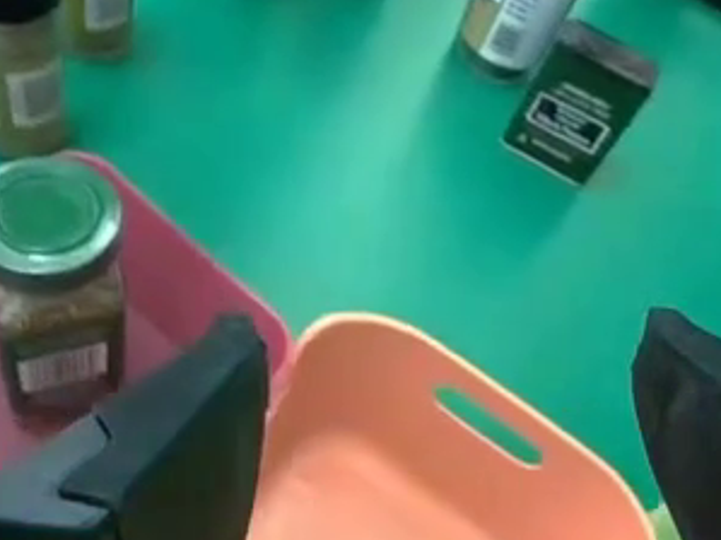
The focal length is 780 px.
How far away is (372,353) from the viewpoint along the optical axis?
0.966 ft

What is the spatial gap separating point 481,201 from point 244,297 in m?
0.192

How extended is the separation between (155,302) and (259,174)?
10.8 cm

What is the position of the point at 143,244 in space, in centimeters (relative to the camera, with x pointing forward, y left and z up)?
(31.5, 8.7, 1.1)

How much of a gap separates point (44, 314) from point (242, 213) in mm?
160

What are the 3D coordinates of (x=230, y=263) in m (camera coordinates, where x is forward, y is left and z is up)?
(0.377, 0.062, 0.003)

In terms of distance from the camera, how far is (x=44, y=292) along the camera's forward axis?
0.238m

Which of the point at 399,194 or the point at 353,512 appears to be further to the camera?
the point at 399,194

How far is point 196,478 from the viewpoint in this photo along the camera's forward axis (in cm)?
7.6

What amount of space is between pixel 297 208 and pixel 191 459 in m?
0.336

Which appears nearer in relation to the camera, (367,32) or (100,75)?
(100,75)

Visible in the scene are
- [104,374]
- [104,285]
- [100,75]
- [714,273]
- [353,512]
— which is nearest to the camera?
[104,285]

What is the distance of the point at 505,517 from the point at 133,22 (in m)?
0.336

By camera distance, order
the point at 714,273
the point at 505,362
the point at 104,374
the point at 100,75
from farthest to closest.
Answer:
the point at 714,273 > the point at 100,75 > the point at 505,362 > the point at 104,374

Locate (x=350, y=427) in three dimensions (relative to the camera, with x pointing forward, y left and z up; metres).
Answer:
(0.329, 0.004, -0.065)

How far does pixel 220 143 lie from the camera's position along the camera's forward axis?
0.417 metres

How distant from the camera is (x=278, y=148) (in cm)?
42.5

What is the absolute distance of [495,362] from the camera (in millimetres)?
384

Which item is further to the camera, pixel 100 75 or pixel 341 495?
pixel 100 75

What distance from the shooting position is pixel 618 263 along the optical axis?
1.447 feet

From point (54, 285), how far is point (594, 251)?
12.00 inches

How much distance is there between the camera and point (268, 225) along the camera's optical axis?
39.6 cm

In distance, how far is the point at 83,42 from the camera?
1.352 ft
